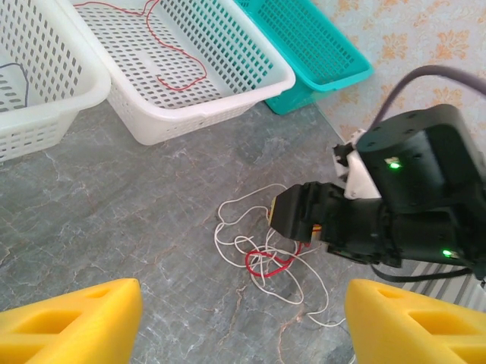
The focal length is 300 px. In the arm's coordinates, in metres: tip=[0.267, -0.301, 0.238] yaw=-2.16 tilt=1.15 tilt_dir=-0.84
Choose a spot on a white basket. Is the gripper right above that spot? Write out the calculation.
White basket: pixel (63, 71)
Going straight down, the gripper lands at: (120, 360)
Offset right in the image ≈ -0.124 m
Offset up in the image ≈ 0.236 m
Image right, in the arm's axes = (cos(yaw), sin(yaw)) = (cos(-2.16), sin(-2.16)) = (-0.556, -0.831)
Image up, in the arm's axes = (-sin(yaw), cos(yaw)) = (0.831, -0.556)
Move = offset right × image right + offset up × image up = -0.124 × (-0.556, -0.831) + 0.236 × (0.831, -0.556) = (0.265, -0.028) m
Target = tip + move = (0.267, -0.301) + (0.265, -0.028) = (0.532, -0.329) m
Distance to move = √(0.265² + (-0.028)²) = 0.266 m
Lined up (within 0.02 m)? 0.266 ≥ 0.02, so no
